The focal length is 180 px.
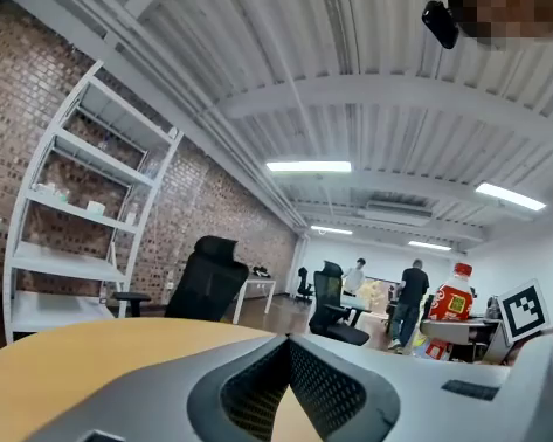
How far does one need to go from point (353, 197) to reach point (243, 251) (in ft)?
8.576

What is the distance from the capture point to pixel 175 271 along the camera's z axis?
86.52 inches

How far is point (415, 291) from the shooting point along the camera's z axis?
2.322 m

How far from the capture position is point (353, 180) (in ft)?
8.912

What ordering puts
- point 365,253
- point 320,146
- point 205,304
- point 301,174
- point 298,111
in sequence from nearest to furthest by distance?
point 205,304, point 298,111, point 320,146, point 301,174, point 365,253

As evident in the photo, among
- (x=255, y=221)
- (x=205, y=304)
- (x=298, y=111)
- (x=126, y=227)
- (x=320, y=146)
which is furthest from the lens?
(x=255, y=221)

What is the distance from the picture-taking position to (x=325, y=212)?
439.3cm

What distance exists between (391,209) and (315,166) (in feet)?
6.690

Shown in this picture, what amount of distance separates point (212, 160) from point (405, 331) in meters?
4.201

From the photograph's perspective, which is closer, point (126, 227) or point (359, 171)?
point (126, 227)

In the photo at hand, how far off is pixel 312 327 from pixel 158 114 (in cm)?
290.2

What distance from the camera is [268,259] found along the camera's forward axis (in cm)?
446.4

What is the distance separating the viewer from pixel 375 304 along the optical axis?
4458 millimetres

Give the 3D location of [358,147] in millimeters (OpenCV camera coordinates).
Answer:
(1131, -1053, 2290)

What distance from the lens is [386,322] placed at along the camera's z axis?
3663 mm

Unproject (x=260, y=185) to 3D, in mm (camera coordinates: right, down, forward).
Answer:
(-331, -722, 3569)

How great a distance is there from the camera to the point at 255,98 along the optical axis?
1.821m

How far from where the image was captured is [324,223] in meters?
4.924

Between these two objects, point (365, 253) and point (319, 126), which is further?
point (365, 253)

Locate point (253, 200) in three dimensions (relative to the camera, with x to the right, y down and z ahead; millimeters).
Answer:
(-482, -425, 3653)

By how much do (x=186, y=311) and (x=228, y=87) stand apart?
7.738 feet

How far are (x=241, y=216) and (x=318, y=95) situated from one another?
2.426m

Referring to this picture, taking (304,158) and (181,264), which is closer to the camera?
(181,264)
